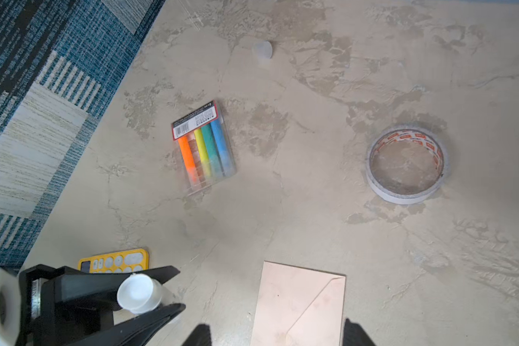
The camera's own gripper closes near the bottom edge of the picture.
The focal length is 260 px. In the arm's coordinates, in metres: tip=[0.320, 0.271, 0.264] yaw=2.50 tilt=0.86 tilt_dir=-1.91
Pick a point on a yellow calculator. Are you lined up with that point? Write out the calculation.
Yellow calculator: pixel (127, 261)
Spot straight below the gripper: (340, 306)
Gap right in the image ≈ -0.334 m
Gap up in the image ≈ 0.063 m
Image right, in the arm's axes = (cos(yaw), sin(yaw)) = (cos(2.50), sin(2.50)) = (-0.801, 0.598)
Image up, in the arm's axes = (-sin(yaw), cos(yaw)) = (-0.598, -0.801)
Move = gap right * image right + gap up * image up = -0.334 * (-0.801, 0.598) + 0.063 * (-0.598, -0.801) = (0.230, -0.250) m
Goal = tip + move = (0.320, 0.271) + (0.230, -0.250) = (0.550, 0.021) m
Distance to move = sqrt(0.230^2 + (-0.250)^2) = 0.340 m
Lined up (within 0.02 m)? 0.340 >= 0.02, so no
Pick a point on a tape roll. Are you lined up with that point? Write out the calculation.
Tape roll: pixel (412, 134)
Spot straight below the gripper: (340, 306)
Gap right in the image ≈ 0.108 m
Gap up in the image ≈ 0.191 m
Image right, in the arm's axes = (cos(yaw), sin(yaw)) = (cos(2.50), sin(2.50)) = (-0.801, 0.598)
Image up, in the arm's axes = (-sin(yaw), cos(yaw)) = (-0.598, -0.801)
Move = gap right * image right + gap up * image up = 0.108 * (-0.801, 0.598) + 0.191 * (-0.598, -0.801) = (-0.201, -0.088) m
Goal = tip + move = (0.320, 0.271) + (-0.201, -0.088) = (0.119, 0.183) m
Distance to move = sqrt((-0.201)^2 + (-0.088)^2) = 0.219 m
Lined up (within 0.02 m)? 0.219 >= 0.02, so no
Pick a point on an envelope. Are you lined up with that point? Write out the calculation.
Envelope: pixel (298, 319)
Spot straight below the gripper: (340, 306)
Gap right in the image ≈ -0.054 m
Gap up in the image ≈ -0.015 m
Image right, in the arm's axes = (cos(yaw), sin(yaw)) = (cos(2.50), sin(2.50)) = (-0.801, 0.598)
Image up, in the arm's axes = (-sin(yaw), cos(yaw)) = (-0.598, -0.801)
Move = gap right * image right + gap up * image up = -0.054 * (-0.801, 0.598) + (-0.015) * (-0.598, -0.801) = (0.052, -0.020) m
Goal = tip + move = (0.320, 0.271) + (0.052, -0.020) = (0.372, 0.251) m
Distance to move = sqrt(0.052^2 + (-0.020)^2) = 0.056 m
Lined up (within 0.02 m)? 0.056 >= 0.02, so no
